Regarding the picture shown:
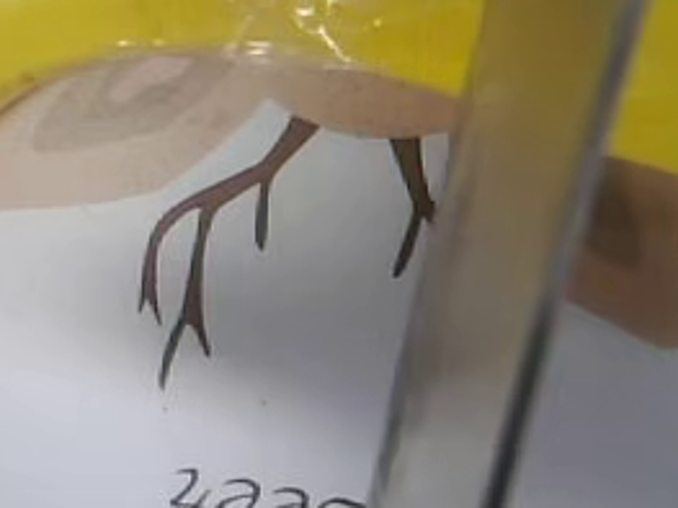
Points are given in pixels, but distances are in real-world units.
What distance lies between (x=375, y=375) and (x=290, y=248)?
3.0 centimetres

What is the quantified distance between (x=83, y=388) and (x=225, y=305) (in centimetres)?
3.2

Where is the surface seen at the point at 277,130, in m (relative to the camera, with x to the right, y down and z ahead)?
(-0.012, -0.023, 0.239)

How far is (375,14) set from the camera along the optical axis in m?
0.21

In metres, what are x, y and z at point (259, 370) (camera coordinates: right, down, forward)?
(-0.015, 0.022, 0.244)

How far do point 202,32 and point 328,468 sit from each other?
0.293 ft

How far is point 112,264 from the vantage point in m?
0.24

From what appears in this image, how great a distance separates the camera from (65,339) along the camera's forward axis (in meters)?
0.24

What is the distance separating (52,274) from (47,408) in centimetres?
2.6

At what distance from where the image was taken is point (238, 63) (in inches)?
9.35

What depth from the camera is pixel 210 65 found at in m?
0.24

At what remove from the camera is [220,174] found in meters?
0.24

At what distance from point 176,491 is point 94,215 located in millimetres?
56

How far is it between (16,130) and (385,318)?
0.08 meters

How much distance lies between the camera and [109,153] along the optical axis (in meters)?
0.24

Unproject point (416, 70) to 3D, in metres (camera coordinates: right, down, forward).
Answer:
(0.013, -0.030, 0.212)

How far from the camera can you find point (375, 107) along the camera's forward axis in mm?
239

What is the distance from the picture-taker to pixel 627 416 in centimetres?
24.6
